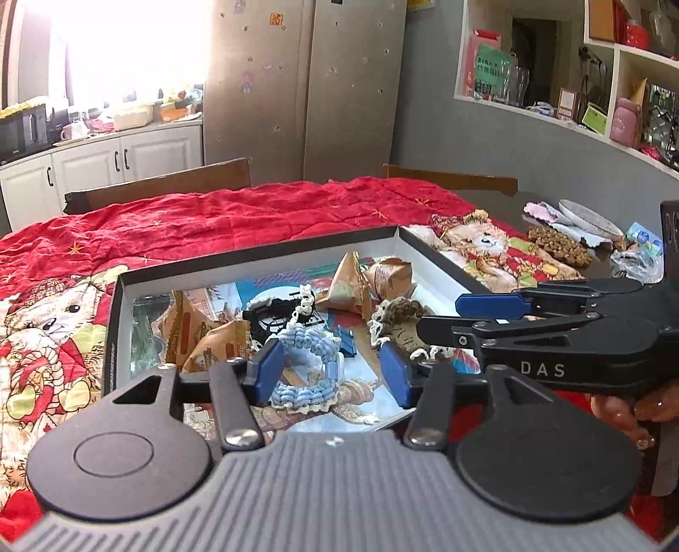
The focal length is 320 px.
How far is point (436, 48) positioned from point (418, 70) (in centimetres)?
16.1

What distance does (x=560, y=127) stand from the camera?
0.754 m

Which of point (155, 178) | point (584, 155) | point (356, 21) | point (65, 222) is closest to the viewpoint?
point (65, 222)

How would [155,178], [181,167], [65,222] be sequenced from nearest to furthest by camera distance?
[65,222], [155,178], [181,167]

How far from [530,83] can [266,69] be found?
1120mm

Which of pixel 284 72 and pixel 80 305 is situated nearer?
pixel 80 305

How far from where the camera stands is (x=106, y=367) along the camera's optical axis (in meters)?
0.163

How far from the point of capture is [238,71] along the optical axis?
1.070 metres

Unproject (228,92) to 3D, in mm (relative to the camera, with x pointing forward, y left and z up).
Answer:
(1101, 444, 731)

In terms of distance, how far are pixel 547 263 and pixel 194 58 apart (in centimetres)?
210.5

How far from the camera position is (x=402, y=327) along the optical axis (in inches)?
10.80

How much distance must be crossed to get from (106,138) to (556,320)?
6.078ft

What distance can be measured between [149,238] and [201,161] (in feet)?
4.390

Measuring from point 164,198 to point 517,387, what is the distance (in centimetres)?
54.8

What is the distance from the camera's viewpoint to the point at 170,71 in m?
1.503

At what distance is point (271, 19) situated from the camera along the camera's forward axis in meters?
0.986

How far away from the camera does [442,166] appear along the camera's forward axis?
131.6cm

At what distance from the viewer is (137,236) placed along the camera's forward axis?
1.228 feet

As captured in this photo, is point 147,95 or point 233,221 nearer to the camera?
point 233,221

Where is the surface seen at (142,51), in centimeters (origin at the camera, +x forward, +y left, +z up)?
(135.8, 123.0, 139.0)

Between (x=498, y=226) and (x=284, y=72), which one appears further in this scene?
(x=284, y=72)

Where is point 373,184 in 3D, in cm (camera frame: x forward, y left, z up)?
(62.8, -7.7, 17.5)

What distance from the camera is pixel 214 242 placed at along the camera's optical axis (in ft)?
1.259
